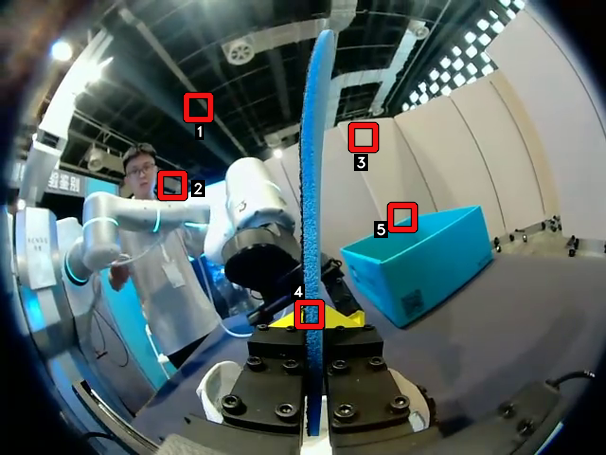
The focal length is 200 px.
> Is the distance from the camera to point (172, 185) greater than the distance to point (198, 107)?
yes
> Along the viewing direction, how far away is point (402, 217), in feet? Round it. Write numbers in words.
six feet
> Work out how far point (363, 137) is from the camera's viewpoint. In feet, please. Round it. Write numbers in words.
six feet
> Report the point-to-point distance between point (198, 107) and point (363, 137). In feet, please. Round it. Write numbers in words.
thirteen feet
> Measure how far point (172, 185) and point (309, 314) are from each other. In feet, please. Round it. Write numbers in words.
twenty-three feet
